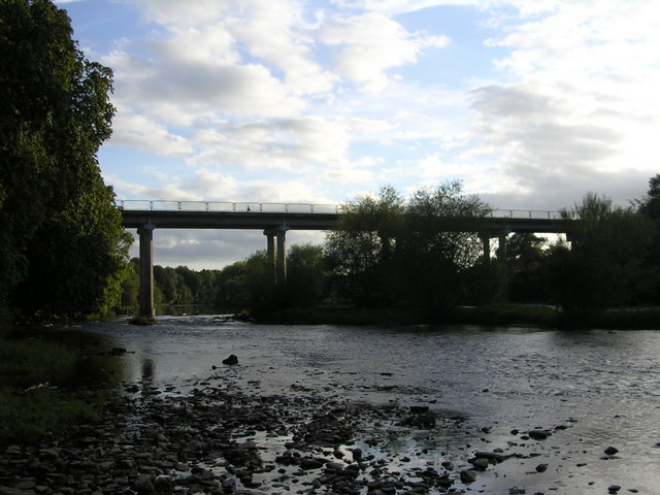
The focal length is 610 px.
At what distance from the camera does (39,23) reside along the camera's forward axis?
726 inches

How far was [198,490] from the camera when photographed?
953 cm

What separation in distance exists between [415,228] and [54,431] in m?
49.4

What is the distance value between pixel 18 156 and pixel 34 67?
3.26 meters

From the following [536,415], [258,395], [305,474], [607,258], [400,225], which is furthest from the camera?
[400,225]

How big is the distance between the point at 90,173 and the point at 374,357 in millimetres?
16399

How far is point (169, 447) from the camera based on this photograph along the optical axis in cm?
1220

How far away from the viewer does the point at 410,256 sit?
59.5 meters

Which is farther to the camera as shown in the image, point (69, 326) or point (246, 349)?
point (69, 326)

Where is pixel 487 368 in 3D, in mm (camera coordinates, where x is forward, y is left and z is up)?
(25531, -6547, -5044)

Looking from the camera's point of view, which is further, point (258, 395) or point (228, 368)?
point (228, 368)

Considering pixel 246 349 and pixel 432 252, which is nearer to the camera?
pixel 246 349

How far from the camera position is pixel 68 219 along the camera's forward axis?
3216 cm

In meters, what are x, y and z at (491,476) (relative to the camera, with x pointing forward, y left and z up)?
(10.45, -2.75, -3.91)

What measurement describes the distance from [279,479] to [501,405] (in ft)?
29.0

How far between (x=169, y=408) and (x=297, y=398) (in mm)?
3939

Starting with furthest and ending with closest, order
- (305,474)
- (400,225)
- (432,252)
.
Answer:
1. (400,225)
2. (432,252)
3. (305,474)

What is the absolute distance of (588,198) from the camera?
67188 millimetres

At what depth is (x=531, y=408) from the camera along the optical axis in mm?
16547

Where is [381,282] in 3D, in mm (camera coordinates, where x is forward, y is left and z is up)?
(76500, -6367, -4309)

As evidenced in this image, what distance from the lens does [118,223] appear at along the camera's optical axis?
51750 millimetres

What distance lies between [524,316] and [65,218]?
131ft

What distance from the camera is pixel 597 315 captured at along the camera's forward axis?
49.1 meters
